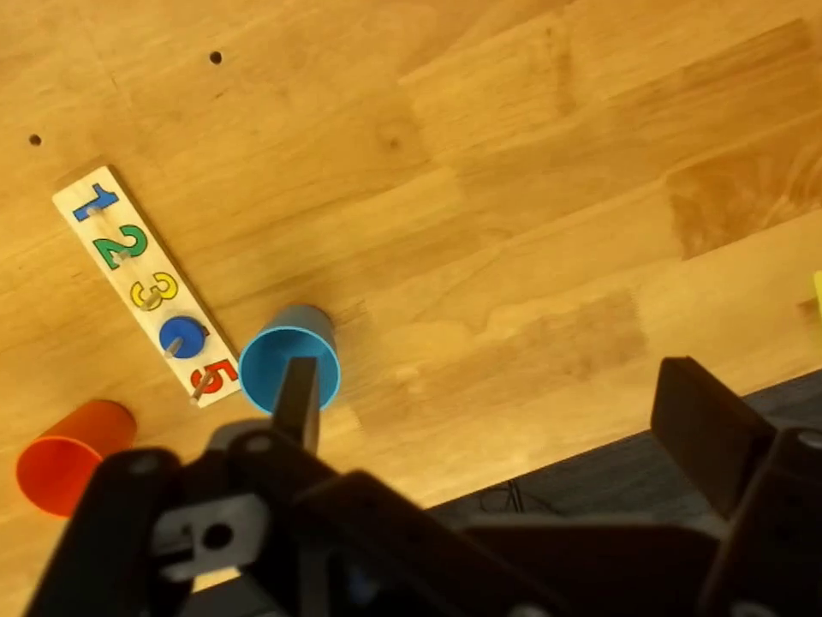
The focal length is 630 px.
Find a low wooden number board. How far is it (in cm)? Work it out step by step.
Pixel: (126, 249)
Opposite edges: (78, 181), (227, 394)
Size in the image = sqrt((227 - 78)**2 + (394 - 181)**2) = 260 px
True size ~ 21.6 cm
Depth = focal length * true size / size in the image = 630 * 21.6 / 260 = 52.3 cm
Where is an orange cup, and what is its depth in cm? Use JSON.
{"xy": [98, 424], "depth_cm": 53.2}
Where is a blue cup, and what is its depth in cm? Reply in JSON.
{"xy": [302, 320], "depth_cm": 49.9}
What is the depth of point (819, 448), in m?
0.113
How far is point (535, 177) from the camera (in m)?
0.512
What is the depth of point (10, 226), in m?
0.524
